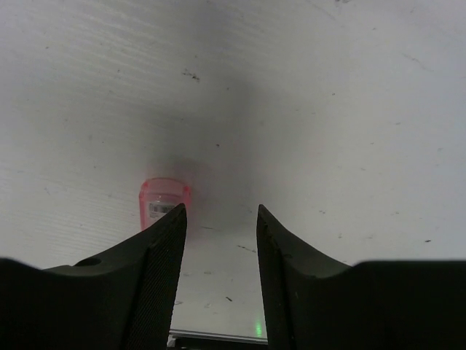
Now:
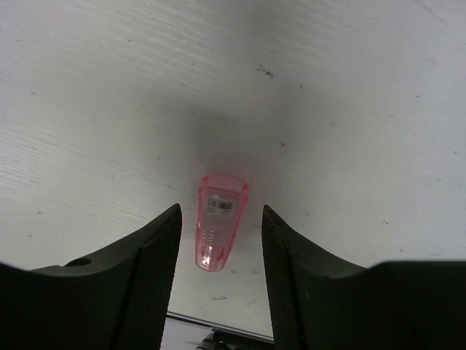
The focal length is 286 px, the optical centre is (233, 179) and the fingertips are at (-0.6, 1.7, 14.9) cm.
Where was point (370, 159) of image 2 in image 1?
[300, 154]
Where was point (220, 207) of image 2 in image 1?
[163, 211]
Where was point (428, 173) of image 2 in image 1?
[352, 163]
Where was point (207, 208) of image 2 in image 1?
[150, 213]
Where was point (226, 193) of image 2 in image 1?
[167, 197]
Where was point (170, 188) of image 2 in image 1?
[110, 197]
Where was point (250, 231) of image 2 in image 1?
[197, 233]
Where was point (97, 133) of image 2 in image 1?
[24, 144]
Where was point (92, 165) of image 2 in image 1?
[22, 179]
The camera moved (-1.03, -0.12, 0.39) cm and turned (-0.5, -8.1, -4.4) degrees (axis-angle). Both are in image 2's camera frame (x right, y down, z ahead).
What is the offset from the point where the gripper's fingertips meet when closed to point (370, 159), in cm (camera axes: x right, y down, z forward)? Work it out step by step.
Match in image 1: (300, 154)
Lens distortion: small
Without the rotation = (300, 154) rotated by (0.5, 8.1, 4.4) degrees = (346, 157)
Shift in x = 346 − 370 = -24 px
Pixels from centre = 346 − 233 = 113 px
Depth = (focal length × move right − pixels from centre × move ahead) ÷ shift = (286 × (-1.03) − 113 × 0.39) ÷ (-24) = (-294.58 − 44.07) ÷ (-24) = -338.65 ÷ (-24) = 14.1 cm
Right of the camera = (x − centre x) × depth ÷ focal length = (370 − 233) × 14.1 ÷ 286 = 6.8 cm
Down from the camera = (y − centre y) × depth ÷ focal length = (159 − 179) × 14.1 ÷ 286 = -1.0 cm
Offset = (right, down, depth) − fingertips = (6.8, -1.0, 14.1) − (-0.6, 1.7, 14.9) = (7.4, -2.7, -0.8) cm
Between the fingers? no
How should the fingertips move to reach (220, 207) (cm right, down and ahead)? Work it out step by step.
Match in image 1: (163, 211)
Lens distortion: small, but the parallax is too slight for a reliable depth
Depth by eye ≈ 15.3 cm
Right of the camera = (x − centre x) × depth ÷ focal length = (220 − 233) × 15.3 ÷ 286 = -0.7 cm
Down from the camera = (y − centre y) × depth ÷ focal length = (207 − 179) × 15.3 ÷ 286 = 1.5 cm
Offset = (right, down, depth) − fingertips = (-0.7, 1.5, 15.3) − (-0.6, 1.7, 14.9) = (-0.1, -0.2, 0.4) cm
Between the fingers? yes
